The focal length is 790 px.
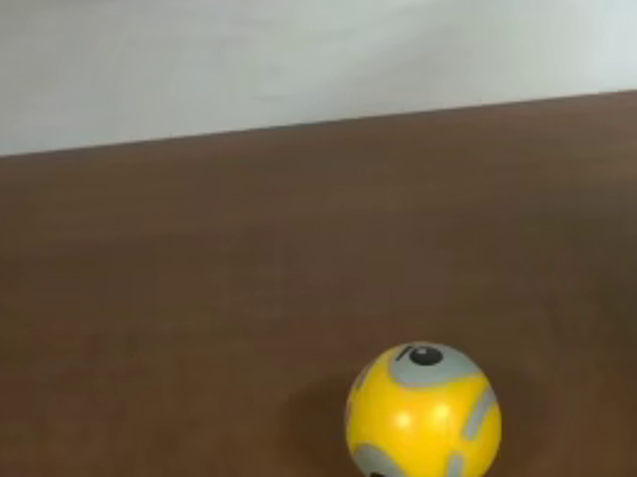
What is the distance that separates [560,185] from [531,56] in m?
0.149

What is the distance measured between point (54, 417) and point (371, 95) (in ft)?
1.151

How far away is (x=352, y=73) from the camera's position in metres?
0.603

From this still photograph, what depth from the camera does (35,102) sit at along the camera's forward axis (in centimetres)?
61.6

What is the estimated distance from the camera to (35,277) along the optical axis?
476mm

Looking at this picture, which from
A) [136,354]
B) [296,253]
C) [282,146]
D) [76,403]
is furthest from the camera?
[282,146]

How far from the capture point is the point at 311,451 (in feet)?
1.081

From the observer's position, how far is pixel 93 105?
617 millimetres

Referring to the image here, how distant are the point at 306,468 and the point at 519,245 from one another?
0.188m

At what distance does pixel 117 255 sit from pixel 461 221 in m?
0.209

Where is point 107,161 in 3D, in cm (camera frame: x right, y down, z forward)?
(-16.0, -6.0, 61.1)

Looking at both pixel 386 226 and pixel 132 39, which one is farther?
pixel 132 39

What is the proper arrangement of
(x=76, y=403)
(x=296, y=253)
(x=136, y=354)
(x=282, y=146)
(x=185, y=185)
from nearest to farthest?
(x=76, y=403)
(x=136, y=354)
(x=296, y=253)
(x=185, y=185)
(x=282, y=146)

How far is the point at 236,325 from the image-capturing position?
1.347 ft

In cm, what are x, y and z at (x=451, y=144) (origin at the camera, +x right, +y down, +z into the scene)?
(9.7, -6.8, 56.4)

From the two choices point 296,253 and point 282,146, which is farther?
point 282,146

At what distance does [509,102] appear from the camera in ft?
2.010

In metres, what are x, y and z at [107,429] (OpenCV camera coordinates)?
(-0.093, 0.085, 0.358)

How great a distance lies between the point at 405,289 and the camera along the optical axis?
1.373 ft

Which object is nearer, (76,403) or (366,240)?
(76,403)

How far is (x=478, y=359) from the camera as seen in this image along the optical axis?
14.33 inches

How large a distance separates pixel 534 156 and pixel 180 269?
0.248 meters

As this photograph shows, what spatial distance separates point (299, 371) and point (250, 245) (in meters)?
0.121
